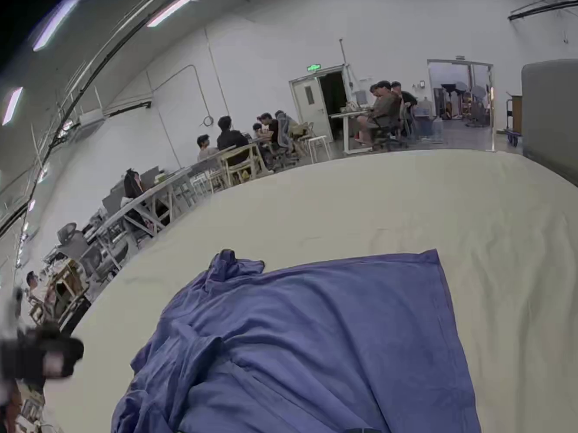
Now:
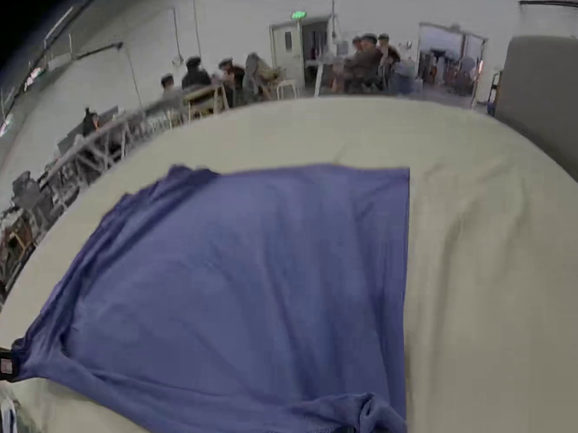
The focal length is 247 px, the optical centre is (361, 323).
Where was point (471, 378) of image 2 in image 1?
out of view
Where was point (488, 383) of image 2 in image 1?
out of view
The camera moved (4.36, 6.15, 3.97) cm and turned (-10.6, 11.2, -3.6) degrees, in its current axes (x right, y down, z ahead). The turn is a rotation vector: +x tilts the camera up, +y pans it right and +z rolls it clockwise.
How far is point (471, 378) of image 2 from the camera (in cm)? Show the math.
In image 1: out of view, so can't triangulate
Depth ≈ 17.3 cm
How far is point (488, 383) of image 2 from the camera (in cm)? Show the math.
In image 1: out of view, so can't triangulate
Depth ≈ 17.1 cm
